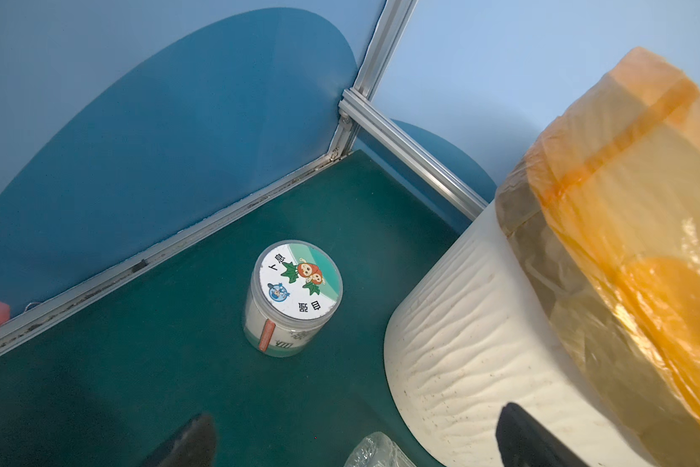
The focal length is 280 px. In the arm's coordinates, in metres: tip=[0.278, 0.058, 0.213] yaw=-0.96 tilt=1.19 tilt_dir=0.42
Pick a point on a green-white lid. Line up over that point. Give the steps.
Green-white lid: at (294, 298)
Going straight down, the gripper lands at: (248, 463)
Error right in the picture ≈ 0.000 m
Error up in the picture ≈ 0.101 m
Picture right, in the arm's axes = (cos(yaw), sin(yaw)) = (cos(-0.96), sin(-0.96)) = (0.574, -0.819)
Picture up, in the arm's axes = (-sin(yaw), cos(yaw)) = (0.819, 0.574)
Move = error right × picture right + error up × picture up = 0.000 × (0.574, -0.819) + 0.101 × (0.819, 0.574) = (0.083, 0.058) m
New position = tip + move = (0.278, 0.058) + (0.083, 0.058) = (0.361, 0.116) m
Distance to move = √(0.083² + 0.058²) = 0.101 m
Already lined up (within 0.02 m)? 0.101 ≥ 0.02, so no
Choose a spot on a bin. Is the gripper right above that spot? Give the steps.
Bin: at (478, 353)
Going straight down, the gripper lands at: (248, 463)
Error right in the picture ≈ 0.127 m
Error up in the picture ≈ 0.056 m
Picture right, in the arm's axes = (cos(yaw), sin(yaw)) = (cos(-0.96), sin(-0.96)) = (0.574, -0.819)
Picture up, in the arm's axes = (-sin(yaw), cos(yaw)) = (0.819, 0.574)
Move = error right × picture right + error up × picture up = 0.127 × (0.574, -0.819) + 0.056 × (0.819, 0.574) = (0.119, -0.072) m
New position = tip + move = (0.278, 0.058) + (0.119, -0.072) = (0.397, -0.014) m
Distance to move = √(0.119² + (-0.072)²) = 0.139 m
Lined up (within 0.02 m)? 0.139 ≥ 0.02, so no
